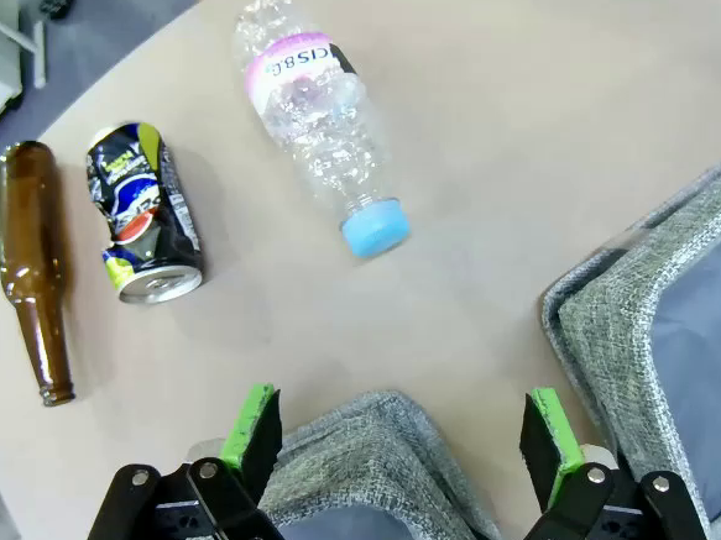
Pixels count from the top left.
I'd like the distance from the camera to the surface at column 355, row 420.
22.3 centimetres
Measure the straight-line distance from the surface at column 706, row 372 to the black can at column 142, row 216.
33.3 centimetres
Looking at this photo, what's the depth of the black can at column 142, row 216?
23.4 centimetres
